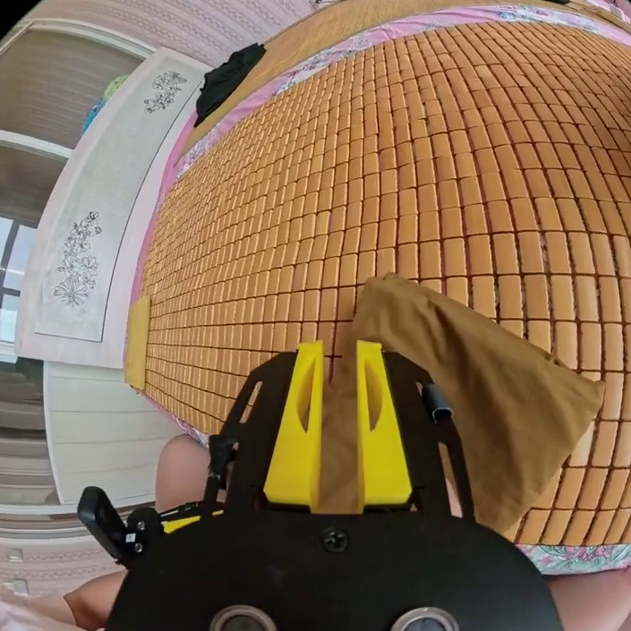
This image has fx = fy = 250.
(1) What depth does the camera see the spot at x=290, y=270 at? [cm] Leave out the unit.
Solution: 35
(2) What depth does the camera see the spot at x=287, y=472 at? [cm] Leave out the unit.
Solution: 6
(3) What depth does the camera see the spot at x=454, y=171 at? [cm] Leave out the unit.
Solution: 24
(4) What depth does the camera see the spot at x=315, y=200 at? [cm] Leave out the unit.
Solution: 35
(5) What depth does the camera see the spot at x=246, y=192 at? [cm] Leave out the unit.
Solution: 48
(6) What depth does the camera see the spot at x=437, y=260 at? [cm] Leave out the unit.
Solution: 23
